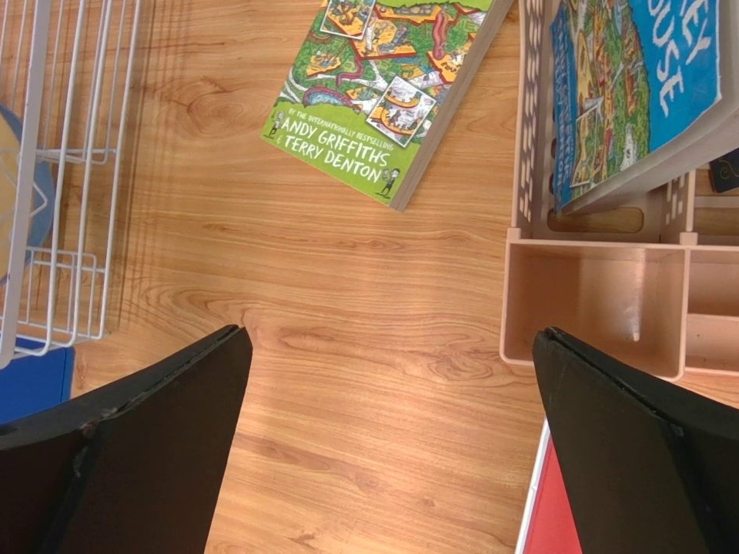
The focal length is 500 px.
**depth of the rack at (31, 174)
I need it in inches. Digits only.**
15.1

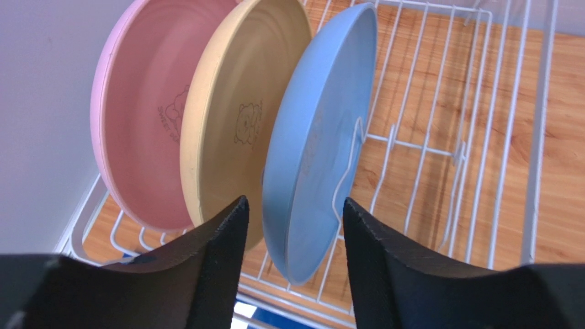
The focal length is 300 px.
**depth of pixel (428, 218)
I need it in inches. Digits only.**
11.9

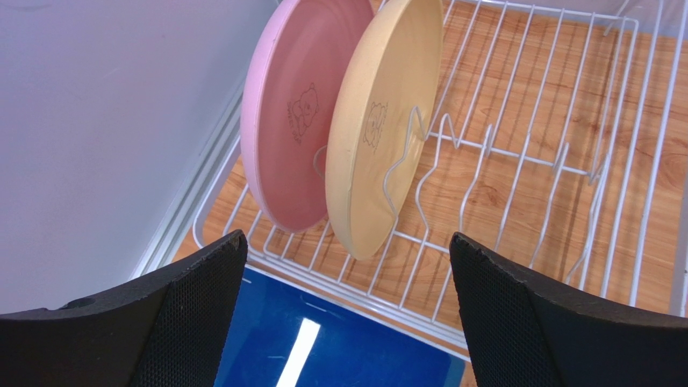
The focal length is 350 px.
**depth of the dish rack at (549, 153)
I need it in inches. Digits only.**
13.9

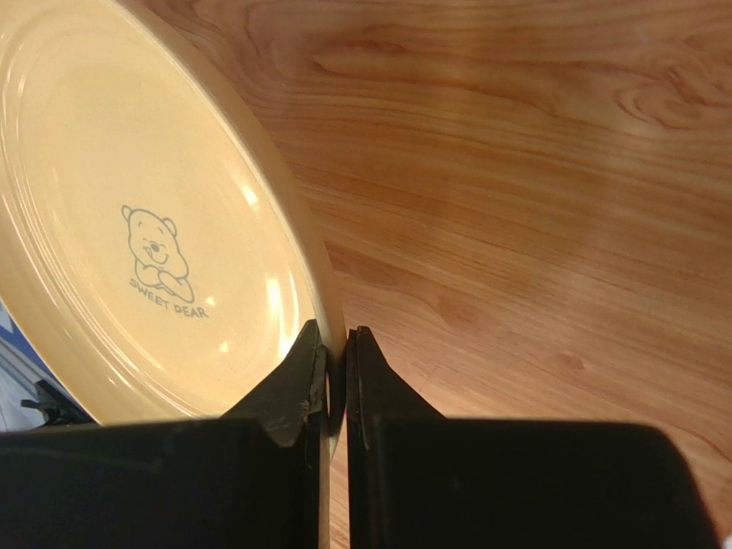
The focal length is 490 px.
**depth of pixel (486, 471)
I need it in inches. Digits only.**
1.3

